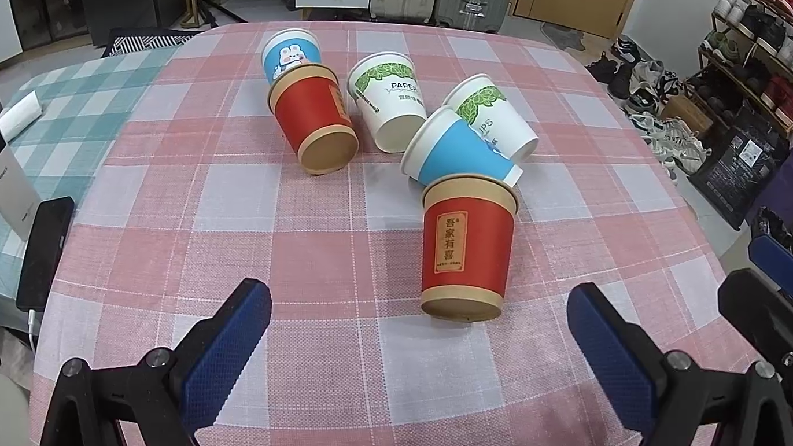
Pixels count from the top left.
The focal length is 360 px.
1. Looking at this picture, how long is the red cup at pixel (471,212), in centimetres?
About 9.8 centimetres.
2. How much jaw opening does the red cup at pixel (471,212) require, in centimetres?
About 5.8 centimetres.
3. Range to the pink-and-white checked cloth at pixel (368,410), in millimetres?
About 186 millimetres.
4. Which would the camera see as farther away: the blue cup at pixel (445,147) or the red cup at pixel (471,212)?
The blue cup.
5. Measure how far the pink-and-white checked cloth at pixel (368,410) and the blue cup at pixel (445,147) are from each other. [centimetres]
About 19.7 centimetres.
